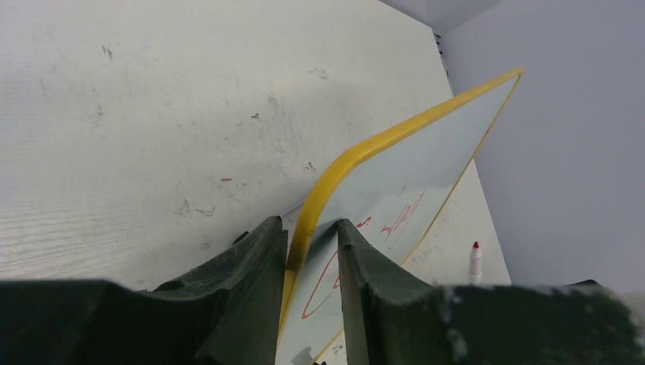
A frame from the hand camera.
the spot at (544, 255) camera distance: 84cm
the spot at (131, 260) depth value: 26cm
the spot at (560, 207) distance from viewpoint: 80cm
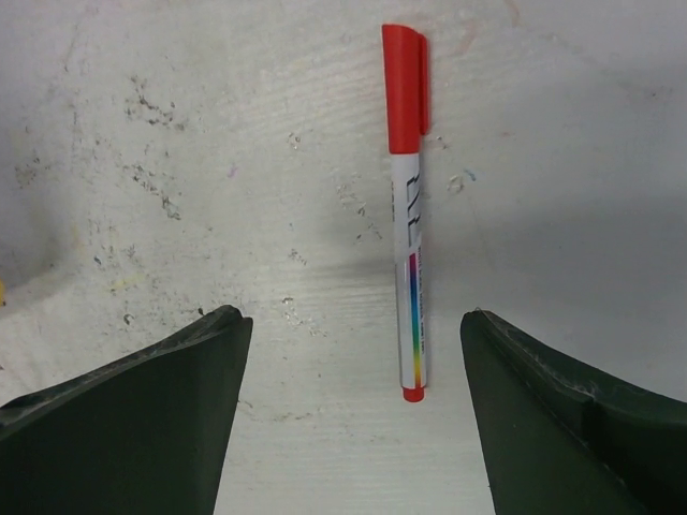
the spot at (426, 243) camera distance: 18cm
the spot at (573, 173) depth value: 16cm
the spot at (610, 202) distance from viewpoint: 16cm
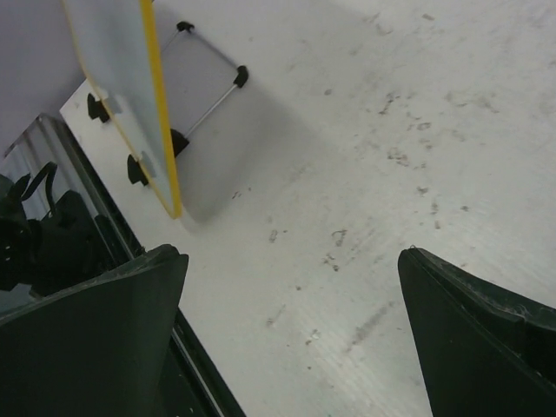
the spot at (470, 352) camera distance: 9cm
the spot at (247, 105) depth value: 40cm
the spot at (66, 125) distance from viewpoint: 57cm
